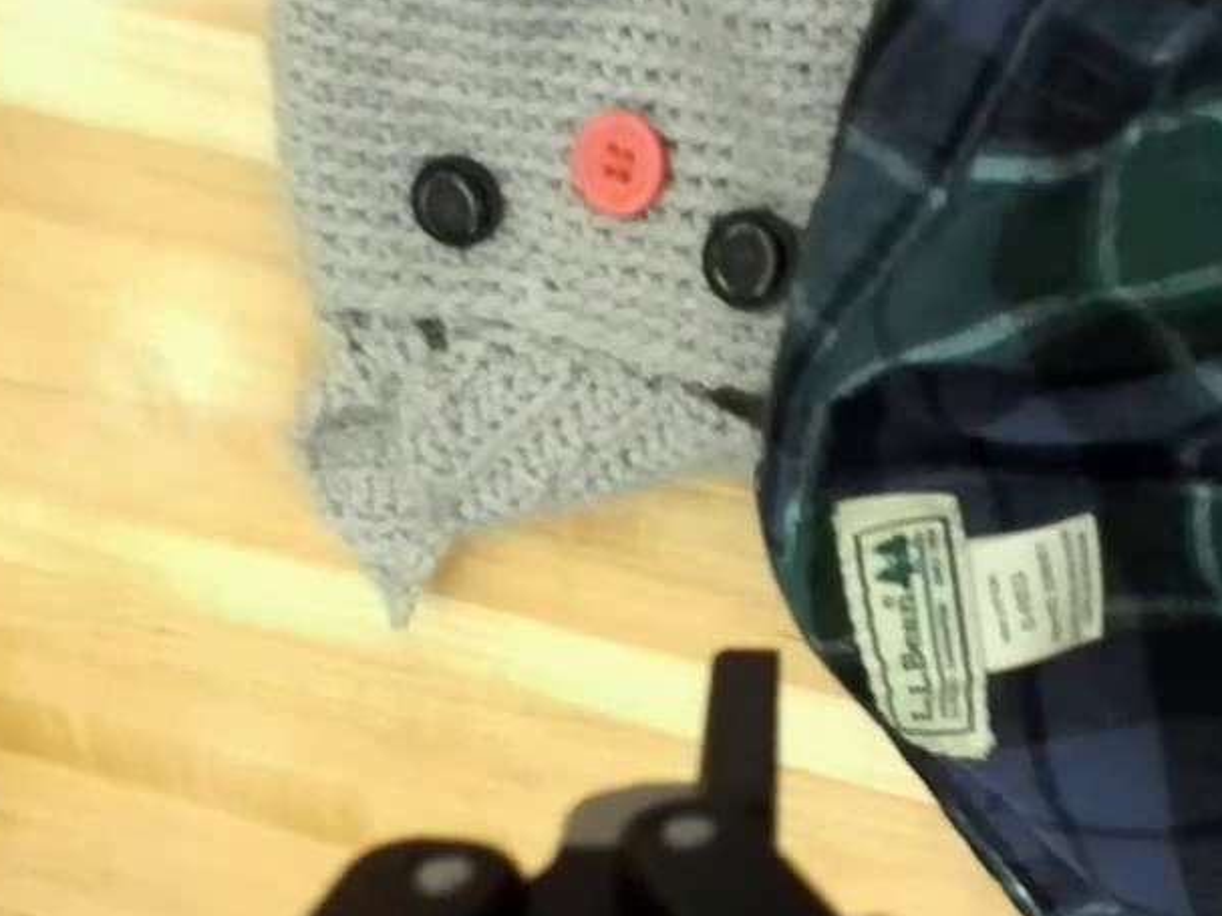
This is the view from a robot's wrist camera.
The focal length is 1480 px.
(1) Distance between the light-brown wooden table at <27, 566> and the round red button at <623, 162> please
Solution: 22.3 centimeters
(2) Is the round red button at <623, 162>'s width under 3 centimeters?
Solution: Yep
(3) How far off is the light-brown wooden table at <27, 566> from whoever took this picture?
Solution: 39.3 centimeters
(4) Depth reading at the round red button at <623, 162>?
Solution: 27.6 centimeters
